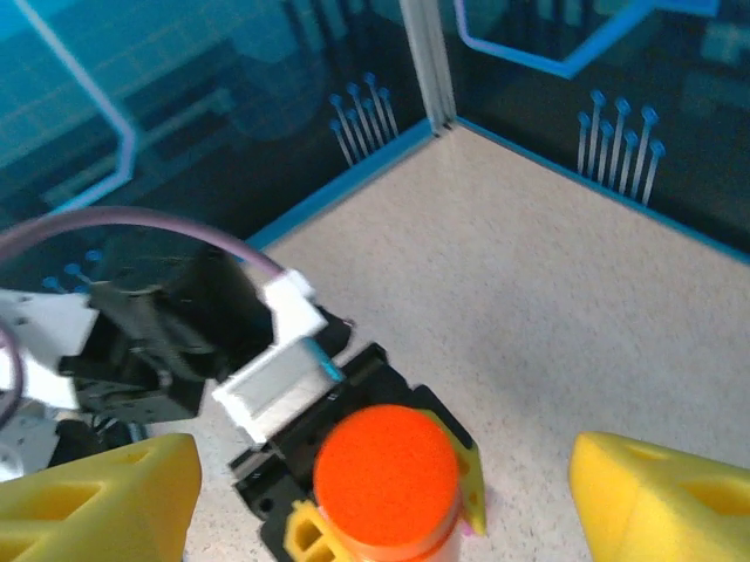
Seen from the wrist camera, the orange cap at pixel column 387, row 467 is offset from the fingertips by 2 mm to the right.
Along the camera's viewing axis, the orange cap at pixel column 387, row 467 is 155 mm out.
